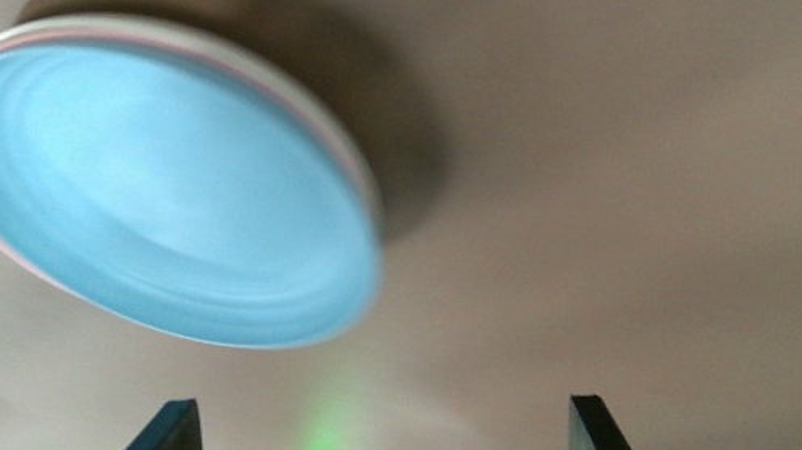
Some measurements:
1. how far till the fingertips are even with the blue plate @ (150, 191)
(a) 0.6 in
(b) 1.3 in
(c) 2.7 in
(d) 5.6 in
d
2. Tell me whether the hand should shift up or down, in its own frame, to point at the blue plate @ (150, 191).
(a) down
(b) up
b
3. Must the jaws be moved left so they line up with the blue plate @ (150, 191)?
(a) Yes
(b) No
a
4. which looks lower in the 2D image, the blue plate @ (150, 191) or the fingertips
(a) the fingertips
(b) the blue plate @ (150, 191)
a
